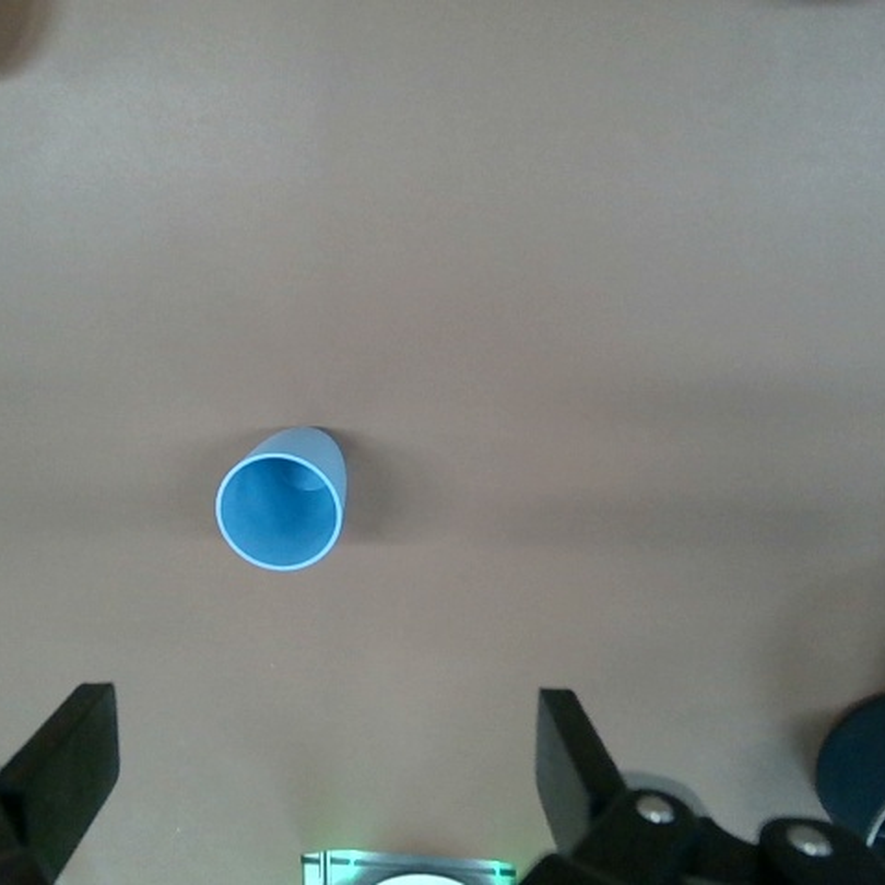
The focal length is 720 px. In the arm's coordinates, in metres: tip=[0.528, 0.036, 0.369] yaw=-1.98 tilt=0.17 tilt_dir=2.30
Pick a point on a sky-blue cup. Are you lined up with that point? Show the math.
Sky-blue cup: pixel (279, 502)
Where the gripper would land: (398, 389)
Error right in the image ~ -0.085 m
Error up in the image ~ -0.077 m
Image right, in the arm's axes = (cos(yaw), sin(yaw)) = (cos(-1.98), sin(-1.98)) = (-0.398, -0.917)
Image up, in the arm's axes = (-sin(yaw), cos(yaw)) = (0.917, -0.398)
Move = error right * image right + error up * image up = -0.085 * (-0.398, -0.917) + (-0.077) * (0.917, -0.398) = (-0.037, 0.109) m
Goal = tip + move = (0.528, 0.036) + (-0.037, 0.109) = (0.491, 0.145) m
Length of the move = sqrt((-0.037)**2 + 0.109**2) = 0.115 m
Lined up (within 0.02 m)? 0.115 >= 0.02, so no
